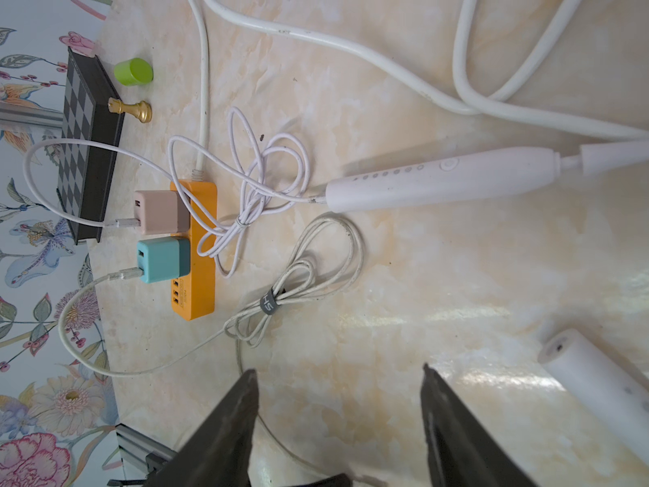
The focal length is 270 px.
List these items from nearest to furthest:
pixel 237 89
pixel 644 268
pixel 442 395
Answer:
pixel 442 395
pixel 644 268
pixel 237 89

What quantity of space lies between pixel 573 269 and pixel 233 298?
314mm

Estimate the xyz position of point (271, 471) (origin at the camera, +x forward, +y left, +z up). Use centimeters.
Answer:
(33.0, 6.0, -24.7)

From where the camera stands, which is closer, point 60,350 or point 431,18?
point 431,18

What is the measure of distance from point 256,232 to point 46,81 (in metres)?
0.686

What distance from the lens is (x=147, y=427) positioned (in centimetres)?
58.1

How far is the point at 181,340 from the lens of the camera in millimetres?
435

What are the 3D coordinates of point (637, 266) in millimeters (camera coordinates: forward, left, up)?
(121, -149, -10)

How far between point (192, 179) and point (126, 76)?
191 mm

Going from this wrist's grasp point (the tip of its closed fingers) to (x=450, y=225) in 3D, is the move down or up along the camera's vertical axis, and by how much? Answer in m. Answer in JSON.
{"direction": "up", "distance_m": 0.059}

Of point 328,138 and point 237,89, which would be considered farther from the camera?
point 237,89

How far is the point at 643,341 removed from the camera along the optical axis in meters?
0.123

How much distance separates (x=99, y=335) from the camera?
0.730 m

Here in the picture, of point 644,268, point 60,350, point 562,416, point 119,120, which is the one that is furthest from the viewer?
point 60,350

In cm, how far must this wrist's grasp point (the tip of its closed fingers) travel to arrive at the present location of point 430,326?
11.5

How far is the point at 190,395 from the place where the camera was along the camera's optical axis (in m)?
0.440

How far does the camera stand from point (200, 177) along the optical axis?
0.330 m

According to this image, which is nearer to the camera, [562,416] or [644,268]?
[644,268]

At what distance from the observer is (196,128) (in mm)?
337

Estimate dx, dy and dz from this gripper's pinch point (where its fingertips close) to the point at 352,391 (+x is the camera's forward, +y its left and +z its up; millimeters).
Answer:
(143, -19, -72)

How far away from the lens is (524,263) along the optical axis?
15.0cm

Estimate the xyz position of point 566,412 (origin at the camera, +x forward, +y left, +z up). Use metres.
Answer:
(0.147, -0.134, -0.088)

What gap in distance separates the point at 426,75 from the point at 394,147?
45mm

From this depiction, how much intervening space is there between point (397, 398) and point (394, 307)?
0.068 meters

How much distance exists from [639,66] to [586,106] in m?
0.021

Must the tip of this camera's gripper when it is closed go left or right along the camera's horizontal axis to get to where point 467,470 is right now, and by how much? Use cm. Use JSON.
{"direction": "right", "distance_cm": 3.0}

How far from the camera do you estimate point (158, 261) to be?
11.61 inches
